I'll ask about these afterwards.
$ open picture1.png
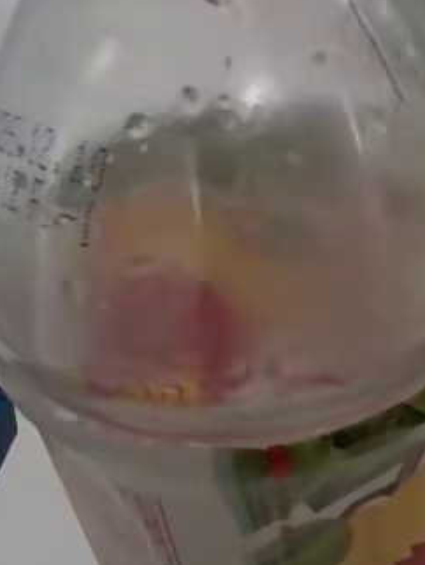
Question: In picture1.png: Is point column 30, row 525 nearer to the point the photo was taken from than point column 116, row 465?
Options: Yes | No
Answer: No

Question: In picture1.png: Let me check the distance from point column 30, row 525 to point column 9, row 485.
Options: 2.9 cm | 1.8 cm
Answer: 1.8 cm

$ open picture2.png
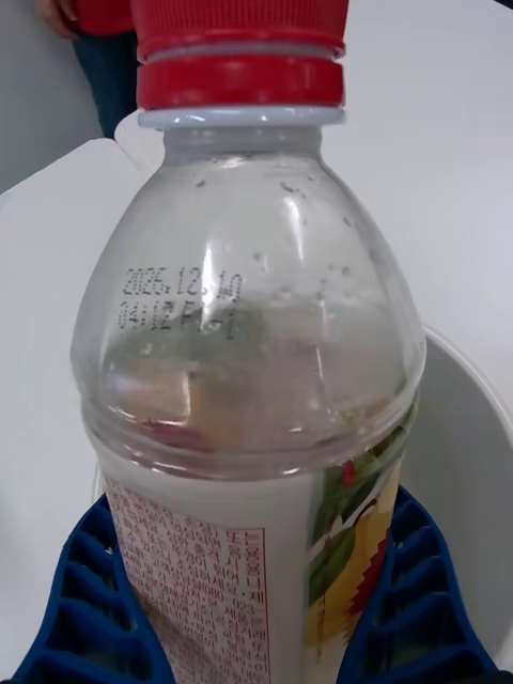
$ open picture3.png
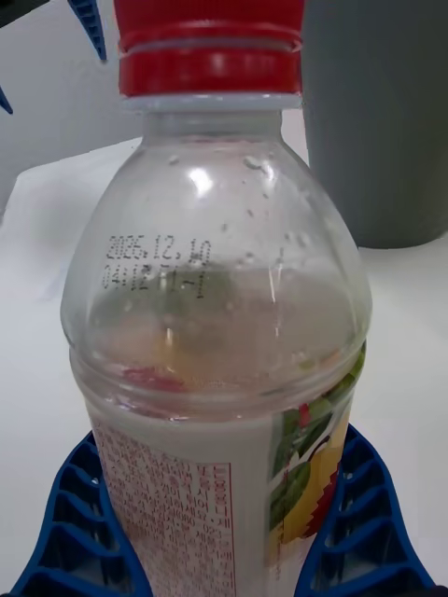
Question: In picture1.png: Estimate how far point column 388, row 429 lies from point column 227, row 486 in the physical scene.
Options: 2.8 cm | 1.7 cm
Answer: 1.7 cm

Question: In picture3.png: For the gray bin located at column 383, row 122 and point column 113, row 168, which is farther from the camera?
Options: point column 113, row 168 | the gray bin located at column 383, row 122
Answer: point column 113, row 168

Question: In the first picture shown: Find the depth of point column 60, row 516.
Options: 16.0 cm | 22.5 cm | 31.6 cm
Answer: 22.5 cm

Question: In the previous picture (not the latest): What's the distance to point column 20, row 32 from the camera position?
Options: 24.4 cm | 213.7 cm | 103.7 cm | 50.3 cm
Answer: 103.7 cm

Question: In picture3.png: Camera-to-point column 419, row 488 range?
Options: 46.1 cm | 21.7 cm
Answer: 21.7 cm

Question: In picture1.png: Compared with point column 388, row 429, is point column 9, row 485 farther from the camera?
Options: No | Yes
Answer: Yes

